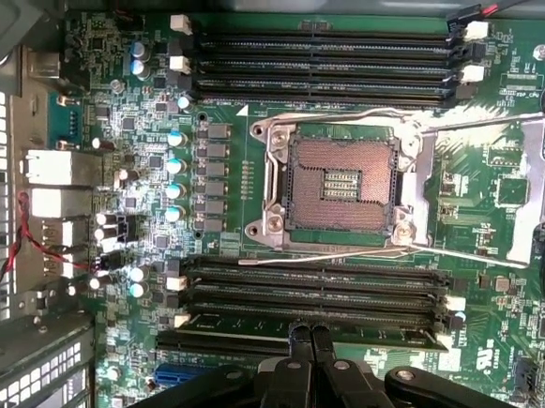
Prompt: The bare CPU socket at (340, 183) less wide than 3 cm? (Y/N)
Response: N

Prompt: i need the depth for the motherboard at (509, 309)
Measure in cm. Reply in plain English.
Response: In this image, the depth of the motherboard at (509, 309) is roughly 20.2 cm.

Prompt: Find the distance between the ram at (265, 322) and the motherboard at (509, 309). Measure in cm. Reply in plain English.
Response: The real-world distance between the ram at (265, 322) and the motherboard at (509, 309) is approximately 13.5 cm.

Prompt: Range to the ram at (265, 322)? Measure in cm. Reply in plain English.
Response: The ram at (265, 322) appears at a camera distance of 20.4 cm.

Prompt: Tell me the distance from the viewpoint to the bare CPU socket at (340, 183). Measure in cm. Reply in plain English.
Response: The range from the camera to the bare CPU socket at (340, 183) is 20.2 cm.

